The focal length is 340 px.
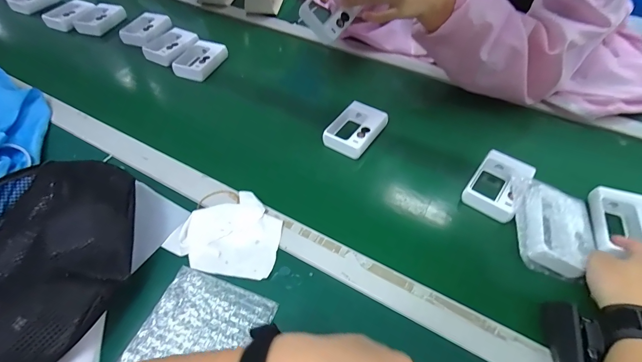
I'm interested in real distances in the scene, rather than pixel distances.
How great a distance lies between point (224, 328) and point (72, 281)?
0.161 m

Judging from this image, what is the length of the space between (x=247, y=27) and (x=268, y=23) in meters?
0.112

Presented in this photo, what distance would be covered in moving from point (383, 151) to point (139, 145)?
53.6cm

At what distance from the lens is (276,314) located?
1.208 feet

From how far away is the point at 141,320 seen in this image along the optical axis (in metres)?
0.359

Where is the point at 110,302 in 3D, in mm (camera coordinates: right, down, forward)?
(-219, 125, 356)

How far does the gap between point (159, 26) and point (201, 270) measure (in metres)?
0.581

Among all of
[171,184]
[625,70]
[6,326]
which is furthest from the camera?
[625,70]

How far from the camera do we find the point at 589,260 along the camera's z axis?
1.211 ft

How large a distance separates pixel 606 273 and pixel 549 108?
0.322m

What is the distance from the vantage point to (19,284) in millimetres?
327

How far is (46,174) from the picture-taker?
391mm

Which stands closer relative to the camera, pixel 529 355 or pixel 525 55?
pixel 529 355

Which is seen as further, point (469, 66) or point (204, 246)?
point (469, 66)

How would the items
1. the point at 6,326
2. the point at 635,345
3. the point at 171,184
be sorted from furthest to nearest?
1. the point at 171,184
2. the point at 6,326
3. the point at 635,345

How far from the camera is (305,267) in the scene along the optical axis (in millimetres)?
402

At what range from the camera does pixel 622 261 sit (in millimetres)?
349

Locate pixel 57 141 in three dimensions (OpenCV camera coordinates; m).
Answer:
(-0.405, -0.061, 0.529)

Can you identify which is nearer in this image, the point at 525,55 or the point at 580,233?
the point at 580,233

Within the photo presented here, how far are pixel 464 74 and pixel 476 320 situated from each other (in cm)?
37.9

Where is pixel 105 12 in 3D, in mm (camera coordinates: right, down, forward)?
(-462, -359, 736)

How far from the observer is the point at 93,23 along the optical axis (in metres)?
0.712

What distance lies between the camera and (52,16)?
0.728 m
